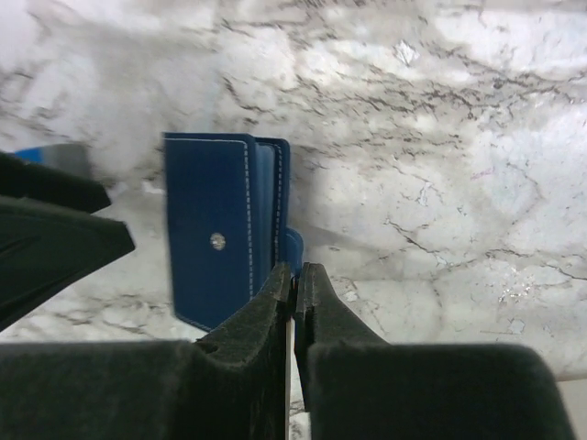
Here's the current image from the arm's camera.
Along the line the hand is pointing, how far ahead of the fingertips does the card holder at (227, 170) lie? 2.0 in
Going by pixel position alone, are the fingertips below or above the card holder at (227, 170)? below
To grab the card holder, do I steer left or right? left
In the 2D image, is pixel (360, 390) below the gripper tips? yes
